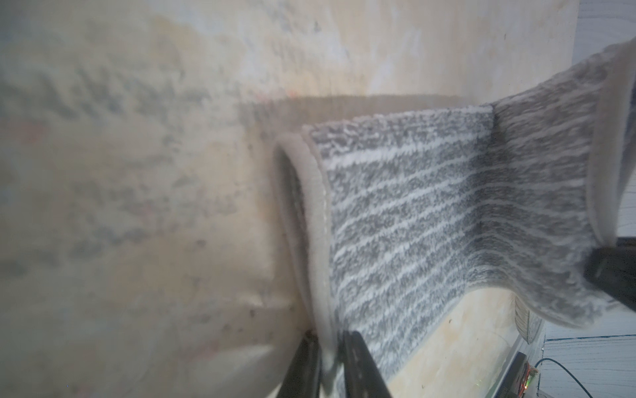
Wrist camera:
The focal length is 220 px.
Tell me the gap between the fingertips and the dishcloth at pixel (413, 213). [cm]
It's 6.2 cm.
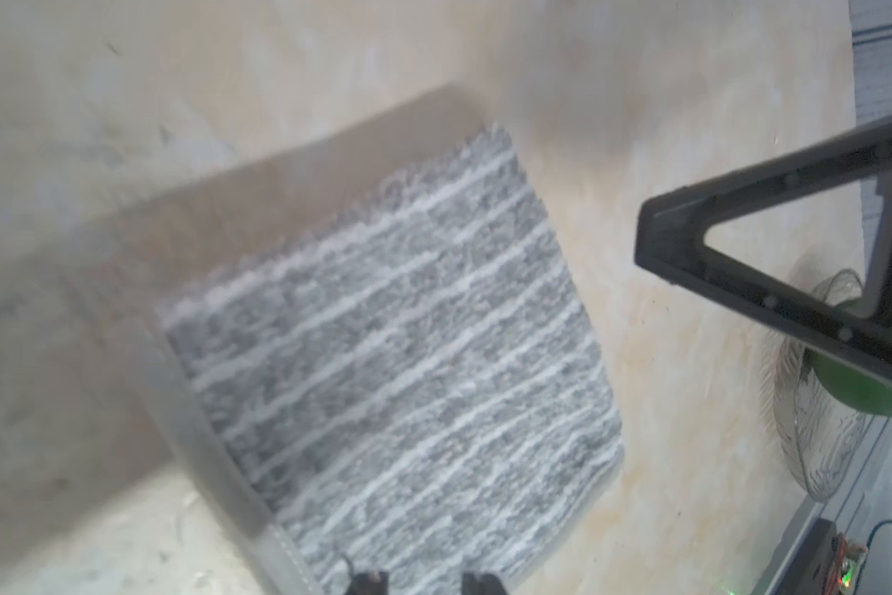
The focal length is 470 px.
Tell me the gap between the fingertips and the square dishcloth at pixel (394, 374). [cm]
It's 4.4 cm.
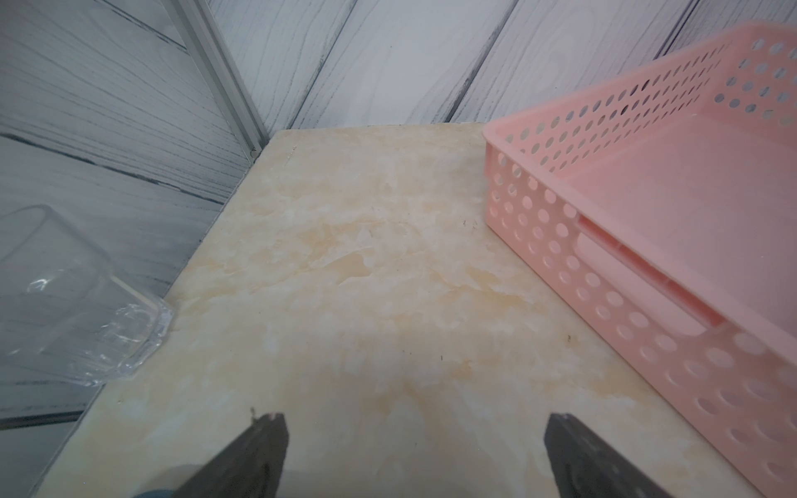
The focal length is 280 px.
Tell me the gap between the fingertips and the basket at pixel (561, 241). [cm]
It's 13.7 cm.
